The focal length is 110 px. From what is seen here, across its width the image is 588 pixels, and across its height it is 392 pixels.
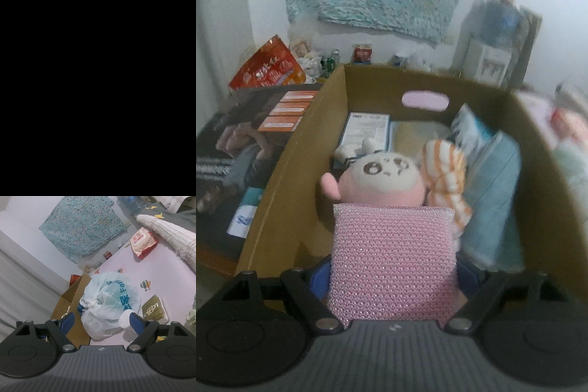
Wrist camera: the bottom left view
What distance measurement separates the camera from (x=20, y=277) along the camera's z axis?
154.4 cm

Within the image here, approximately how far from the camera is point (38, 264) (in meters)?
1.65

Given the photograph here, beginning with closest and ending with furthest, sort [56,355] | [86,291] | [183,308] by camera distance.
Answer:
[56,355], [183,308], [86,291]

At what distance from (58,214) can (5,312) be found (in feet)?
5.97

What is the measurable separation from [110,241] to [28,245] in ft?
4.84

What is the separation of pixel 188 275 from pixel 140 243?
0.908 feet

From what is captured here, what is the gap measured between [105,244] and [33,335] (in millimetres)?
2101

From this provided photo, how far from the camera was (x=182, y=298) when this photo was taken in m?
0.20

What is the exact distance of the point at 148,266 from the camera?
0.38m

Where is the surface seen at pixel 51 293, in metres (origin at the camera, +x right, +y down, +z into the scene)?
(-0.821, -0.008, 1.897)

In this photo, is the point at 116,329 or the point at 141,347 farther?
the point at 116,329

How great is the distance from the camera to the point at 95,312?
327 mm

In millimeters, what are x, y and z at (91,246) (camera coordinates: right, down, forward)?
(-123, -878, 1975)

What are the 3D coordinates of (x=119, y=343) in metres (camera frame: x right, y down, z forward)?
(0.062, 0.144, 0.301)

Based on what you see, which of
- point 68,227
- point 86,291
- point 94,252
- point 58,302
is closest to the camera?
point 86,291

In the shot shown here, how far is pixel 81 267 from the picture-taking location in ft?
7.53

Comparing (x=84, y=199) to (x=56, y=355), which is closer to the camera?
(x=56, y=355)

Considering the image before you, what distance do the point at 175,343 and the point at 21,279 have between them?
78.86 inches

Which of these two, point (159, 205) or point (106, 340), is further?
point (159, 205)

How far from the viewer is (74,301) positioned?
1.487 feet

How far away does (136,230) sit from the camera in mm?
1679

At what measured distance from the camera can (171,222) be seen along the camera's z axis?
10.51 inches

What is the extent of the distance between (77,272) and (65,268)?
0.27 meters
